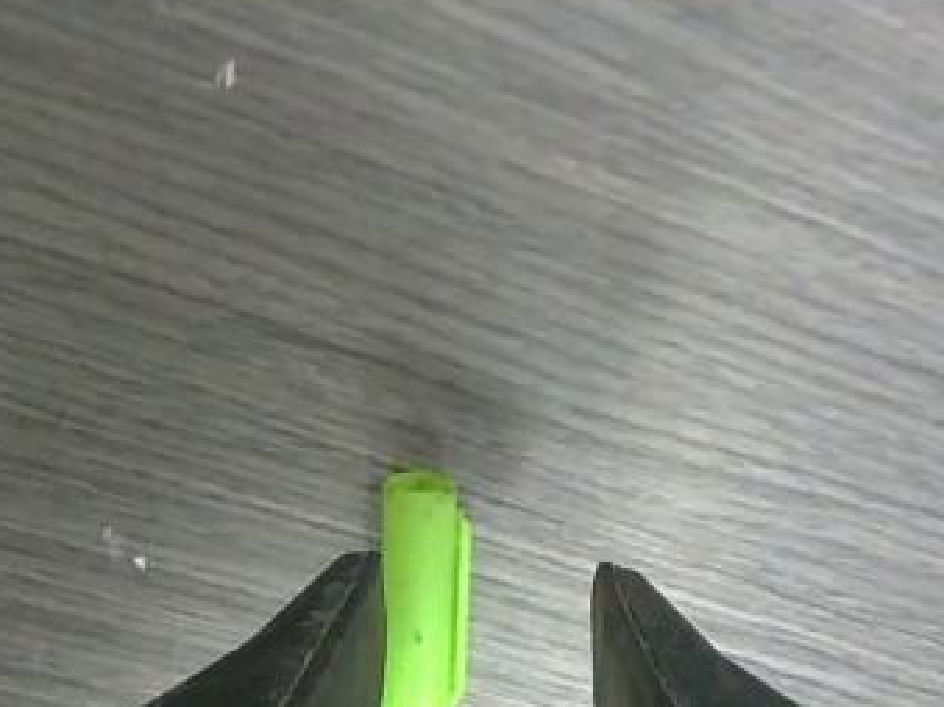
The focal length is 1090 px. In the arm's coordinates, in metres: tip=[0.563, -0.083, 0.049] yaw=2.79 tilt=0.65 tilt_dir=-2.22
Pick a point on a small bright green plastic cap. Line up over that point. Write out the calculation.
Small bright green plastic cap: at (427, 533)
Where the gripper would land: (464, 546)
Gap right in the image ≈ -0.005 m
Gap up in the image ≈ 0.002 m
Image right, in the arm's axes = (cos(yaw), sin(yaw)) = (cos(2.79), sin(2.79)) = (-0.939, 0.344)
Image up, in the arm's axes = (-sin(yaw), cos(yaw)) = (-0.344, -0.939)
Move = gap right * image right + gap up * image up = -0.005 * (-0.939, 0.344) + 0.002 * (-0.344, -0.939) = (0.004, -0.004) m
Goal = tip + move = (0.563, -0.083) + (0.004, -0.004) = (0.567, -0.087) m
Length of the move = sqrt(0.004^2 + (-0.004)^2) = 0.006 m
Already lined up (within 0.02 m)? 0.006 < 0.02, so yes
